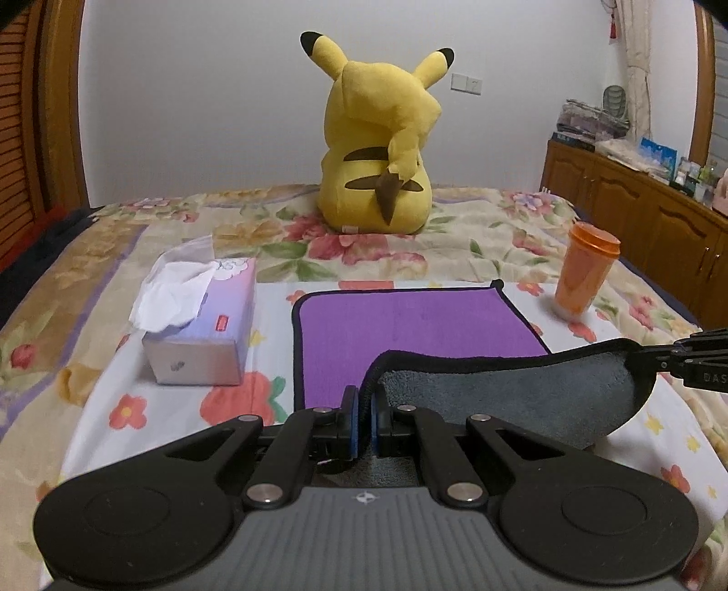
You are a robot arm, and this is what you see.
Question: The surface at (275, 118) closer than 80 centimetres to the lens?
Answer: no

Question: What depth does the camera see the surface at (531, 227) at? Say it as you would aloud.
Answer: eighty-three centimetres

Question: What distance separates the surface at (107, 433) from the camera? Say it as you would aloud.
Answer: twenty-two centimetres

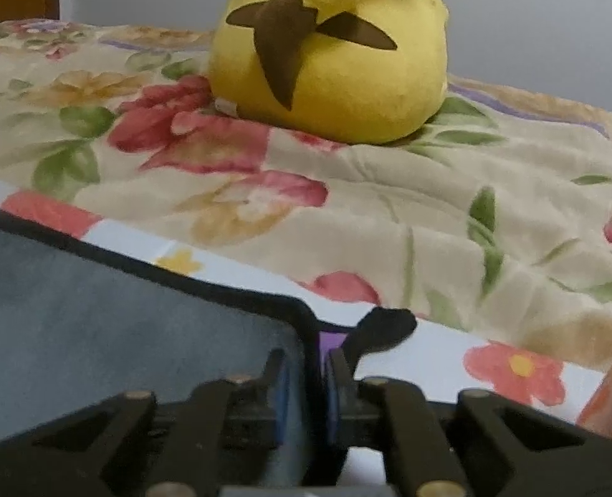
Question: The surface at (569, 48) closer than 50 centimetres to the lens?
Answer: no

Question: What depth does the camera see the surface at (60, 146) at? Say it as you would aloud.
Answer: thirty-six centimetres

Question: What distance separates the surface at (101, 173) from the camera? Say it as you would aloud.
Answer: thirty-four centimetres

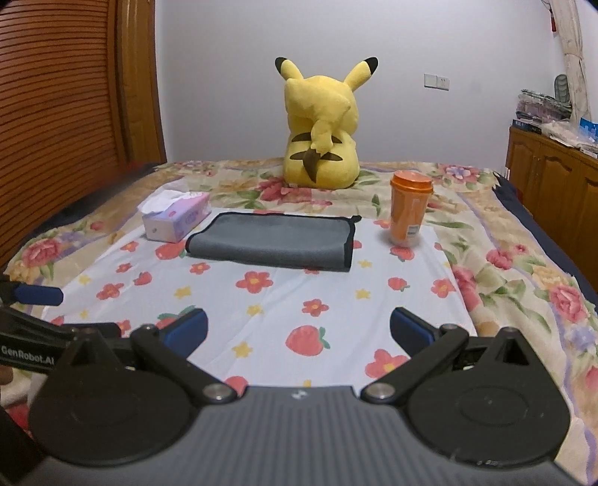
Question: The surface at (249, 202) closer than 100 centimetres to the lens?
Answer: yes

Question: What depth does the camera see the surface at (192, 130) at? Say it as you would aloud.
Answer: one hundred eighty-four centimetres

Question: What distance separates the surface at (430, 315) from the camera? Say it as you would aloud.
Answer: thirty-five centimetres

